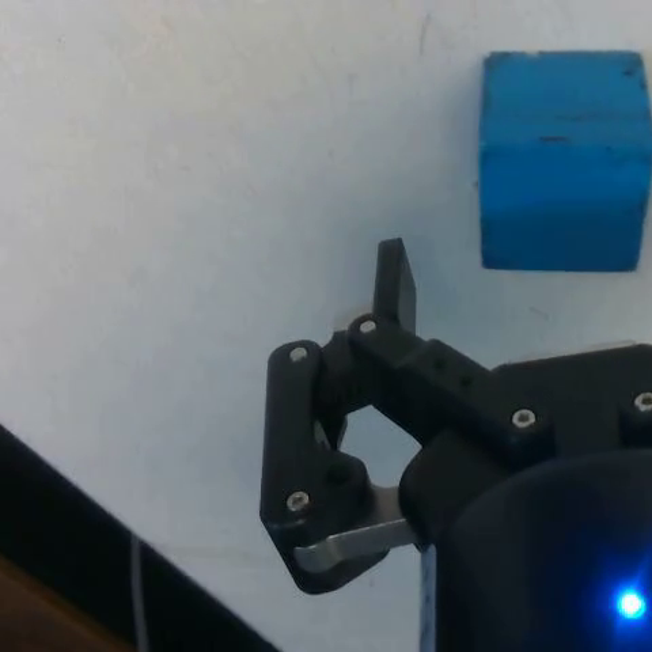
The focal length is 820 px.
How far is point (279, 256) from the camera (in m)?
0.338
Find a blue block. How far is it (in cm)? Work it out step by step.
Position in the image: (565, 118)
Edge pixels: (567, 52), (567, 269)
Apparent size = 269 - 52 = 217 px
Actual size: about 6.8 cm
Distance from the camera = focal length * actual size / apparent size = 820 * 6.8 / 217 = 25.7 cm
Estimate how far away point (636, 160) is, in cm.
23.4
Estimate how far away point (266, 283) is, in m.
0.350
